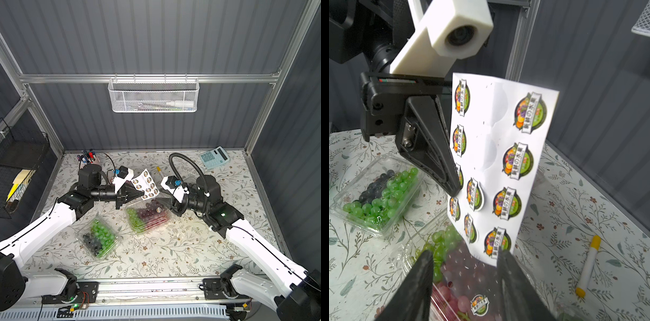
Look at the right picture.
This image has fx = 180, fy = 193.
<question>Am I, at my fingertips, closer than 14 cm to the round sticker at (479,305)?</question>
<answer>no</answer>
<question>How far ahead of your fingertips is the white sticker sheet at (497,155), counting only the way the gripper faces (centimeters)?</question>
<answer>3.8 cm</answer>
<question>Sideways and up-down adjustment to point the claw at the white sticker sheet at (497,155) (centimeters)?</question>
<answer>right: 1.7 cm; up: 3.9 cm</answer>
